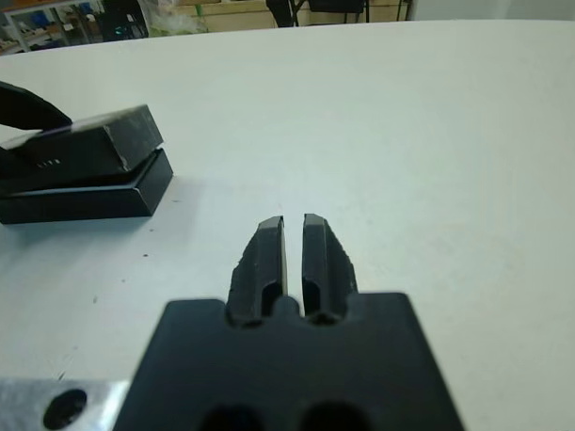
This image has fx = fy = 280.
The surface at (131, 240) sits 19.6cm from the camera.
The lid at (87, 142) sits 18.4cm from the camera.
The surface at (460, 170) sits 22.0cm from the camera.
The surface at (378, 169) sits 22.9cm from the camera.
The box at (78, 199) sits 20.5cm from the camera.
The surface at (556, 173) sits 20.9cm from the camera.
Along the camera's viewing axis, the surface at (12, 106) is 19.6cm out.
